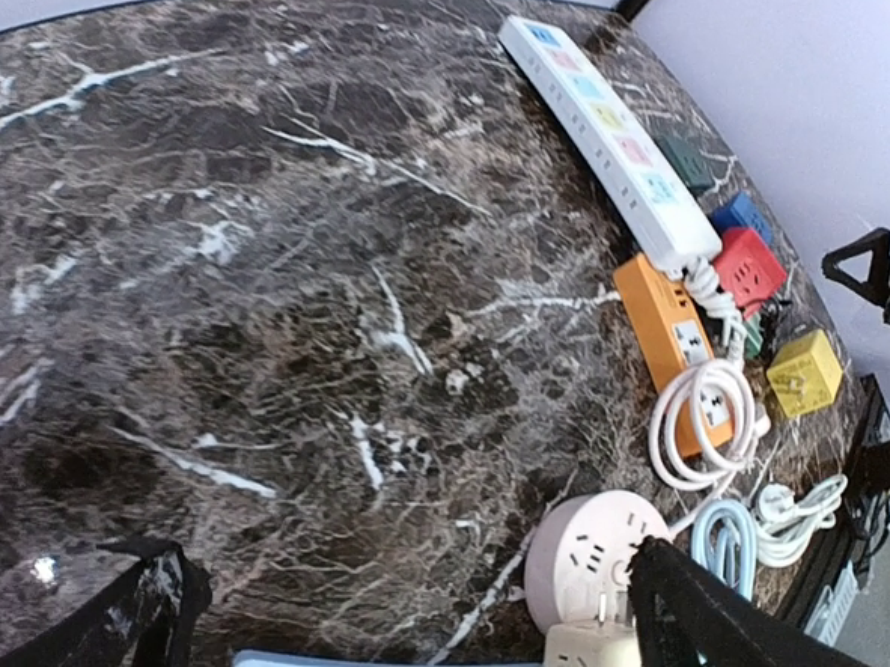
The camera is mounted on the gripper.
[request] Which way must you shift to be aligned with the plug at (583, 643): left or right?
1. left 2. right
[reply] 2. right
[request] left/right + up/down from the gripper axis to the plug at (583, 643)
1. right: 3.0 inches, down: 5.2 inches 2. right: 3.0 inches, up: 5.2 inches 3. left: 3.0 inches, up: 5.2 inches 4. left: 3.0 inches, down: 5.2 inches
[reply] 1. right: 3.0 inches, down: 5.2 inches
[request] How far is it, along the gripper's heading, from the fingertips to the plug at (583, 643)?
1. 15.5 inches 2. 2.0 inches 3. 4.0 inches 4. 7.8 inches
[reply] 2. 2.0 inches
